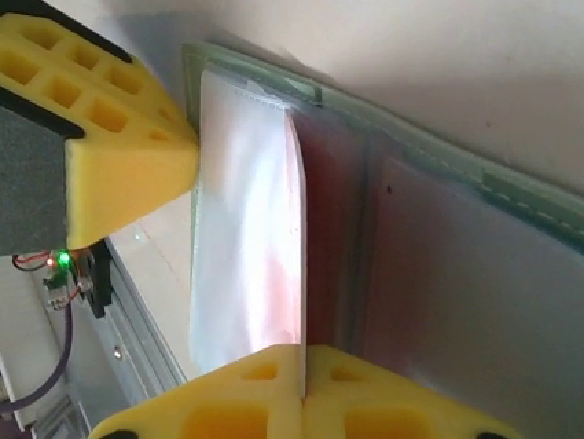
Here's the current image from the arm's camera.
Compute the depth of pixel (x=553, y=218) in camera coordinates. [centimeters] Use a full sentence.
Pixel (x=553, y=218) is at a depth of 7.6 cm.
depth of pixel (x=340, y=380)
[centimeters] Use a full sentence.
Measured from the camera, pixel (x=340, y=380) is 7.9 cm away.
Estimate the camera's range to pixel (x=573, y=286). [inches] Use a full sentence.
Measured from the camera, pixel (x=573, y=286) is 3.0 in away.
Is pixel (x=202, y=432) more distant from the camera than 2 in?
yes
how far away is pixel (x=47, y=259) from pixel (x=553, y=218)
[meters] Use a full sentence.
From pixel (x=553, y=218) to pixel (x=47, y=259) it is 0.403 m.
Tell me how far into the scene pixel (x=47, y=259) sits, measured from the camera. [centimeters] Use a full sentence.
In this image, the depth of pixel (x=47, y=259) is roughly 41.2 cm.
